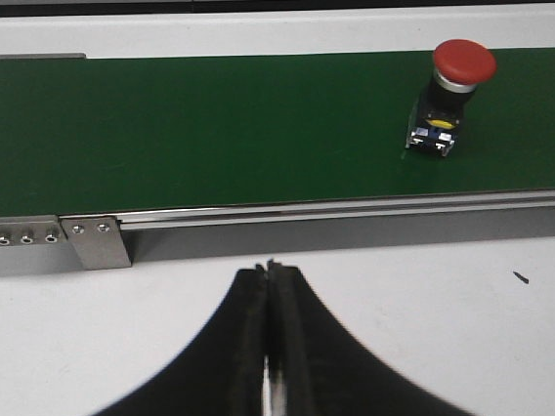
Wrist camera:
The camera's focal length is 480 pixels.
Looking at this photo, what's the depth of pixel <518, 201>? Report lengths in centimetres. About 34.8 centimetres from the camera.
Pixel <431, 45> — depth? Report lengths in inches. Estimated at 21.0 inches.
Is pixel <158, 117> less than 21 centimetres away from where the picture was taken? nope
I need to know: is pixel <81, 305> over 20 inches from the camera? nope
